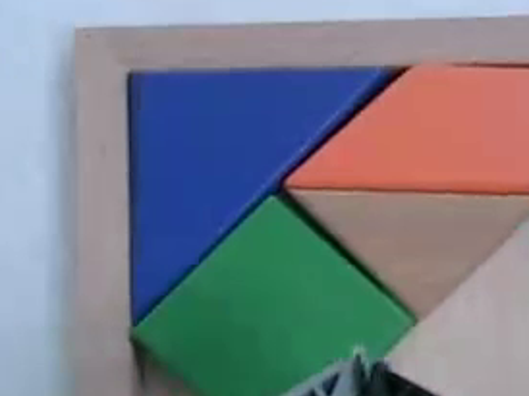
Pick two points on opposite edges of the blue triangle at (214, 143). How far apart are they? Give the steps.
Real size ≈ 3.0 cm
Edge pixels: (148, 72), (265, 197)
Size in the image = √((265 − 148)² + (197 − 72)²) = 171 px
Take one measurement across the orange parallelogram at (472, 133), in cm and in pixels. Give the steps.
Real size ≈ 2.3 cm
Edge pixels: (472, 66), (472, 194)
Size in the image = 194 − 66 = 128 px
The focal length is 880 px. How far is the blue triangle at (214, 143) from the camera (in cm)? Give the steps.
Depth = focal length × real size ÷ size in the image = 880 × 3.0 ÷ 171 = 15.4 cm
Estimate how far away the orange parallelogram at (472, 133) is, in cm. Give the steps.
Depth = focal length × real size ÷ size in the image = 880 × 2.3 ÷ 128 = 15.8 cm
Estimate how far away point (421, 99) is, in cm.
15.6
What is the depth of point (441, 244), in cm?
15.2
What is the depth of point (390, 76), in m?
0.156
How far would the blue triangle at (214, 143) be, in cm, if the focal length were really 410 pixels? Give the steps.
Depth = focal length × real size ÷ size in the image = 410 × 3.0 ÷ 171 = 7.2 cm
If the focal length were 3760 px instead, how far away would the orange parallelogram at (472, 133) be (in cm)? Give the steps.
Depth = focal length × real size ÷ size in the image = 3760 × 2.3 ÷ 128 = 67.6 cm
